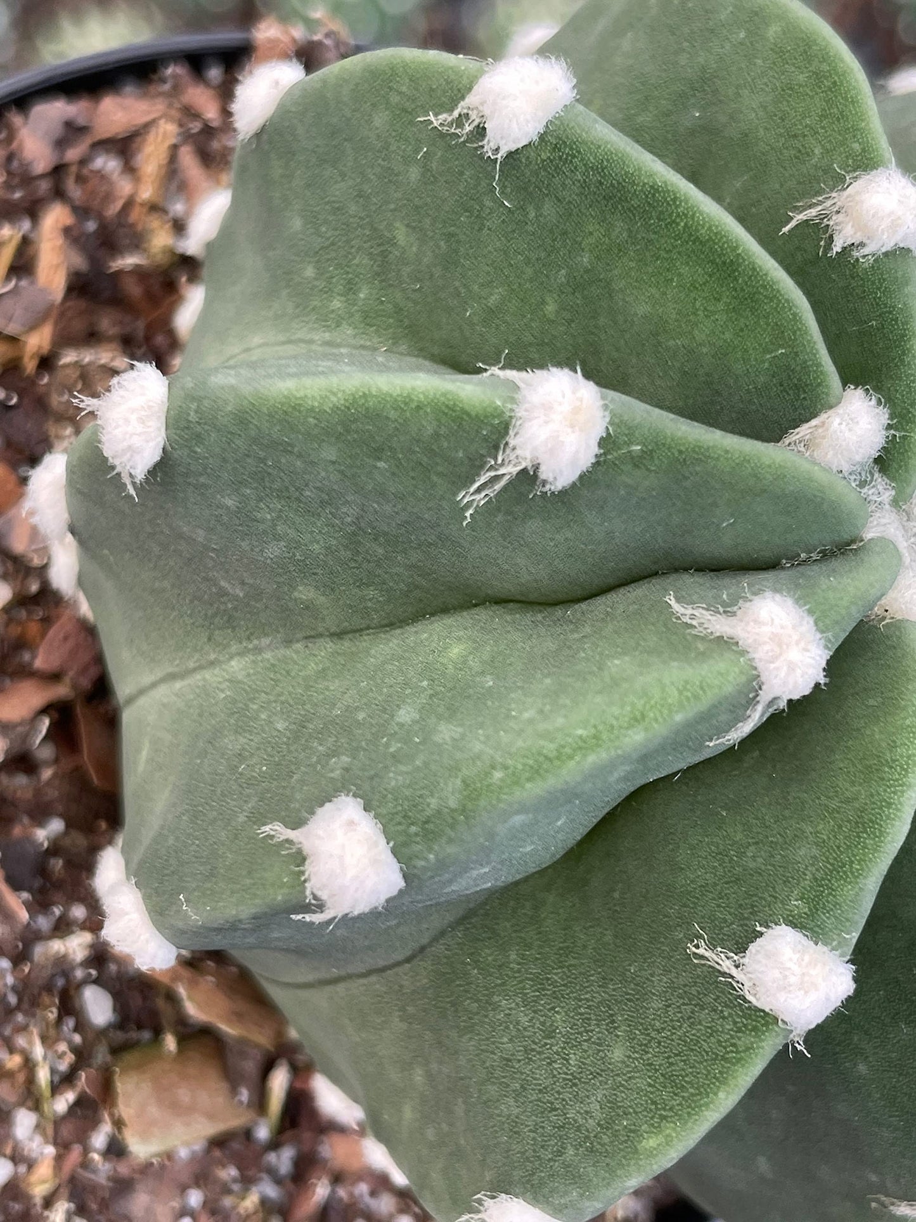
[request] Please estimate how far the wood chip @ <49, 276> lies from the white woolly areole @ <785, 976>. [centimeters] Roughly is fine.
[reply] approx. 9 cm
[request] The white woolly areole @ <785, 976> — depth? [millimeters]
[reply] approx. 90 mm
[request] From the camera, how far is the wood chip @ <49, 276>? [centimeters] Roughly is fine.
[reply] approx. 14 cm
